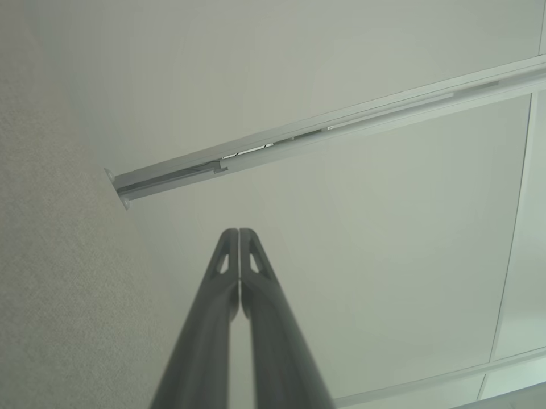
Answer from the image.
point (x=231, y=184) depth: 0.69 metres
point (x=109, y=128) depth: 0.58 metres
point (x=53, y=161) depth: 0.24 metres
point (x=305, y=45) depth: 0.59 metres
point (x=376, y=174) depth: 0.74 metres
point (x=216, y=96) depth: 0.59 metres
